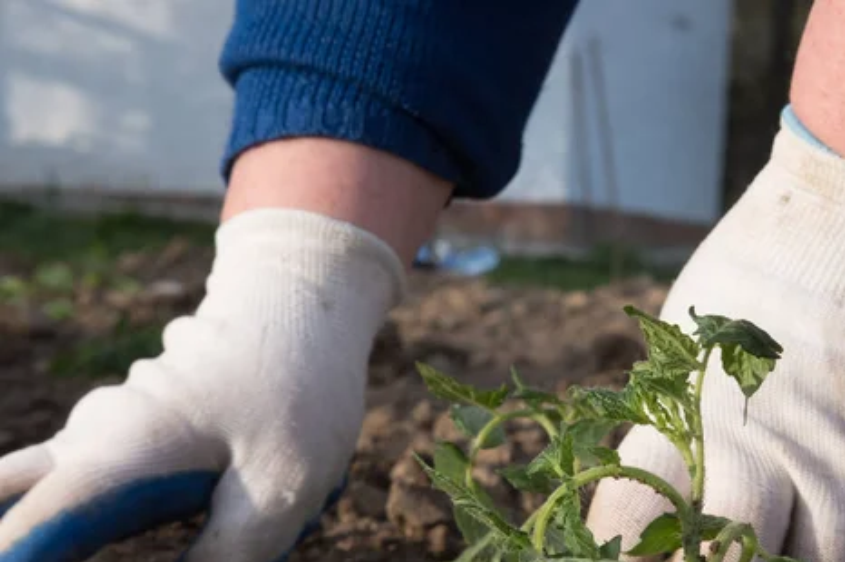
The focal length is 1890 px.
Out of the white work glove @ column 833, row 370 and the ribbed sleeve cuff @ column 329, row 118, which one is the farther away? -> the ribbed sleeve cuff
